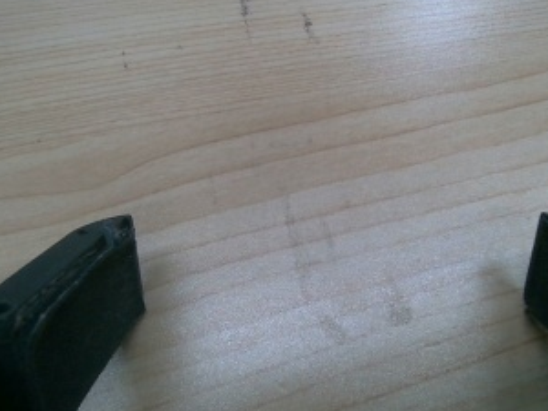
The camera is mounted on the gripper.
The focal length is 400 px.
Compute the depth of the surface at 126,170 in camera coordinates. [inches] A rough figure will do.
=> About 5 inches.
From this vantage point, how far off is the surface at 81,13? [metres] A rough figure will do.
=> About 0.15 metres.
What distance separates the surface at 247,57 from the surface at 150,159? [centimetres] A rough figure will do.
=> About 5 centimetres.
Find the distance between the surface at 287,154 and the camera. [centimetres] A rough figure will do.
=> About 13 centimetres.
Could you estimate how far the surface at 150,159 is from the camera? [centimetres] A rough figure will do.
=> About 13 centimetres.
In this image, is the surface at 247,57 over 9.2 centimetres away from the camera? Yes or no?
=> Yes.
